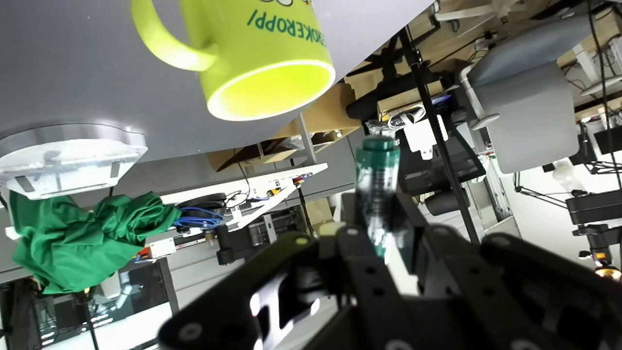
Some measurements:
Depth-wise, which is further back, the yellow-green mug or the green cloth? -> The green cloth.
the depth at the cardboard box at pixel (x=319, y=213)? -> Around 324.5 cm.
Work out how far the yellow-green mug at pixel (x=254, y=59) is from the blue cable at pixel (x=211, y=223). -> Around 139.8 cm.
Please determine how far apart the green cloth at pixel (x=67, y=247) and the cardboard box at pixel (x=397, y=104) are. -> Around 159.1 cm.
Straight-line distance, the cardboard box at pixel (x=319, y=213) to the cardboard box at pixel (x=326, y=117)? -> Around 129.9 cm.
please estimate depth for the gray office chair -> Around 199.7 cm.
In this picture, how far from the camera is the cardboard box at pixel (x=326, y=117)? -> Around 214.5 cm.
